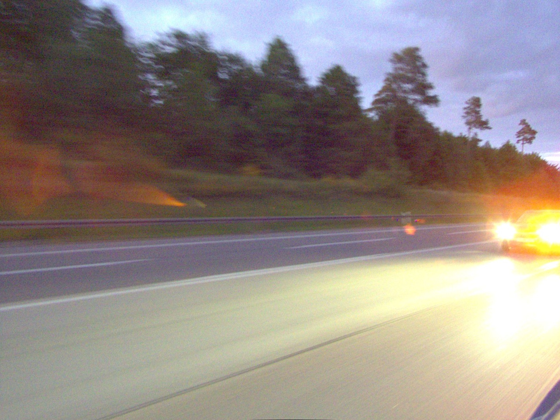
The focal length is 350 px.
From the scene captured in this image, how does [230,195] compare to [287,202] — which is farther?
[287,202]

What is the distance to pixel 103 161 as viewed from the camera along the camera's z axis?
21.1 metres

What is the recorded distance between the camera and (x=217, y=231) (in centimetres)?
1839

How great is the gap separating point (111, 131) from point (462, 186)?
2635 inches

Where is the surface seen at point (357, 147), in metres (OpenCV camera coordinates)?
(10.59, -8.24, 47.04)

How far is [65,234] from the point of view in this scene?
15.0m

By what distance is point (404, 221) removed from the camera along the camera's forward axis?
28.0m

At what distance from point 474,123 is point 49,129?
81.5 meters

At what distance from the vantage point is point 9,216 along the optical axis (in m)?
16.6

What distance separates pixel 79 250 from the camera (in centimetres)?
1179

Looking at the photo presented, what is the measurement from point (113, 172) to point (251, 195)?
9.16m

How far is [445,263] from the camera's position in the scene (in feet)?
30.1

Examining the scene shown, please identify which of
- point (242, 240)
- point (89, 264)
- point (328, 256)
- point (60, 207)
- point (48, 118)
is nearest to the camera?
point (89, 264)

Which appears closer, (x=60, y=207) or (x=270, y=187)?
(x=60, y=207)

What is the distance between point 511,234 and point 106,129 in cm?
2884

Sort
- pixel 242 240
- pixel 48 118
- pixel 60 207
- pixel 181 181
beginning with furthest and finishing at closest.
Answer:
pixel 48 118
pixel 181 181
pixel 60 207
pixel 242 240

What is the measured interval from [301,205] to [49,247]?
17940 mm

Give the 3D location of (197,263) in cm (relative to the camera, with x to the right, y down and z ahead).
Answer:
(-213, 133, 917)

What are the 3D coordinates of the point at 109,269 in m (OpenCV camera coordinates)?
(-3.96, 1.33, 8.26)

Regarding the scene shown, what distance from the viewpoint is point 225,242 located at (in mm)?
14521

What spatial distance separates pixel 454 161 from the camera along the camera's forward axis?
229 ft

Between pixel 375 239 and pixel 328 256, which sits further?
pixel 375 239

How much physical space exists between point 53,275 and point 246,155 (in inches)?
1128
